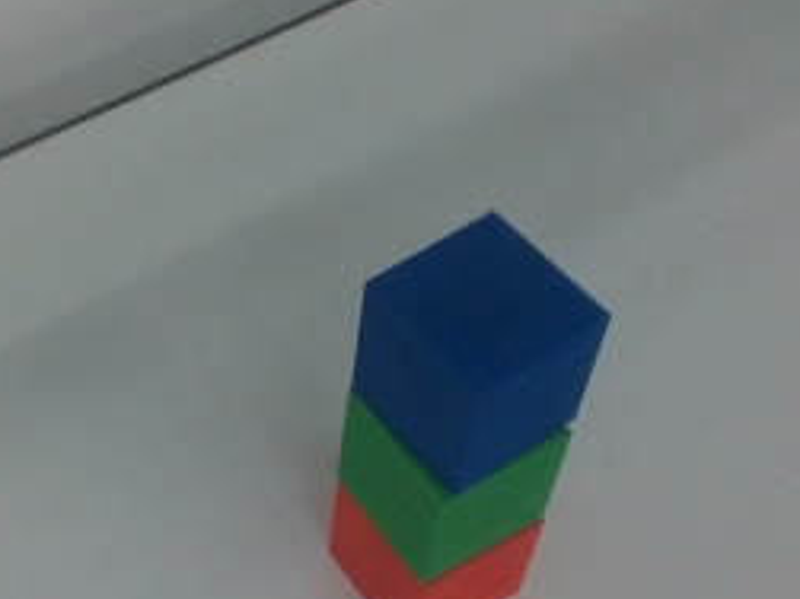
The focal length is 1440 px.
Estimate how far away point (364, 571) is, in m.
0.498
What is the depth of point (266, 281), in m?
0.609
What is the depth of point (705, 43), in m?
0.717
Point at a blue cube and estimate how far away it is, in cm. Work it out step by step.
Location: (486, 326)
Endpoints: (392, 430), (554, 267)
Size in the image = √((554 − 392)² + (430 − 267)²) = 230 px
Real size ≈ 6.6 cm
Depth = focal length × real size / size in the image = 1440 × 6.6 / 230 = 41.3 cm
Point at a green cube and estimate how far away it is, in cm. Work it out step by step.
Location: (441, 527)
Endpoints: (342, 481), (544, 512)
Size in the image = √((544 − 342)² + (512 − 481)²) = 204 px
Real size ≈ 6.5 cm
Depth = focal length × real size / size in the image = 1440 × 6.5 / 204 = 45.9 cm
